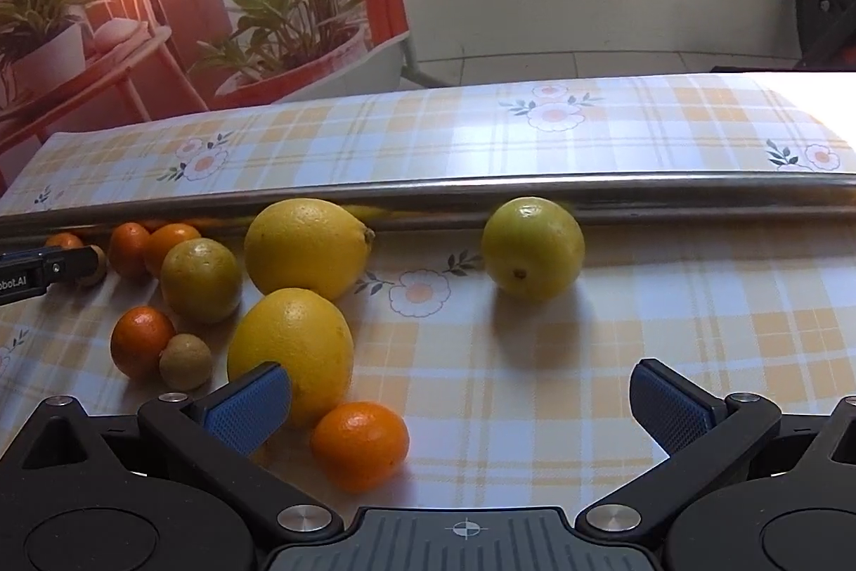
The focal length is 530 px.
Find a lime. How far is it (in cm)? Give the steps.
Location: (533, 247)
Edges: (484, 228), (580, 269)
Apparent size = sqrt((580 - 484)^2 + (269 - 228)^2) = 104 px
Actual size ≈ 4.7 cm
Distance from the camera = focal length * actual size / apparent size = 530 * 4.7 / 104 = 24.0 cm
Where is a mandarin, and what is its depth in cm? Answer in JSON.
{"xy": [360, 446], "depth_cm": 18.3}
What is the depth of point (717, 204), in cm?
25.2
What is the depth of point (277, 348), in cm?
19.3
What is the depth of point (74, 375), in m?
0.252
